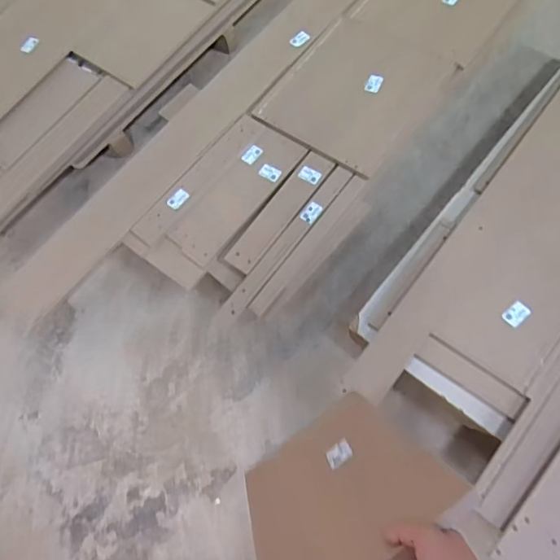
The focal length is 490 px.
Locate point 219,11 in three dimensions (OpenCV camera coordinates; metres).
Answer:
(-0.201, -0.888, 1.627)

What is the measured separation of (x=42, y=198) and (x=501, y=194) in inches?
56.61

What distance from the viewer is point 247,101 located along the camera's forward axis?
1.50 m

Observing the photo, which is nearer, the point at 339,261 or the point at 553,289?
the point at 553,289

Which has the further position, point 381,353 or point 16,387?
point 16,387

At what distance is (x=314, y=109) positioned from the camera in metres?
1.50

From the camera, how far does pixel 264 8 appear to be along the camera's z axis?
1913 mm

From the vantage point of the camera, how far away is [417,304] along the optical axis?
125.4 centimetres

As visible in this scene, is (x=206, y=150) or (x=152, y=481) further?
(x=206, y=150)

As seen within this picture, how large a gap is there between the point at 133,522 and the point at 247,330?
22.97 inches

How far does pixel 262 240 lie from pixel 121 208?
43.9 centimetres

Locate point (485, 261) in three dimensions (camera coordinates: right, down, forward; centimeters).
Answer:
(53.9, -4.8, 129.0)

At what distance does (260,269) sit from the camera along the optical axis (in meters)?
1.33

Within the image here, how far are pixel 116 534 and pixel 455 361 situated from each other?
0.97 meters

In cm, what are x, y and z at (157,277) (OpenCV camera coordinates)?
(-37.3, -0.9, 149.4)

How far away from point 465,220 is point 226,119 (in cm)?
75.1

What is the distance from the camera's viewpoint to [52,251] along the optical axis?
4.887 ft

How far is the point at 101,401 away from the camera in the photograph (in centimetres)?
140.3

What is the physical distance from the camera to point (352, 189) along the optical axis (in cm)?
140.2

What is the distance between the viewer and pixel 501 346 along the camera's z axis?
1.20 metres

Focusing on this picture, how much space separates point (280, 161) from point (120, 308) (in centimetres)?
65.4
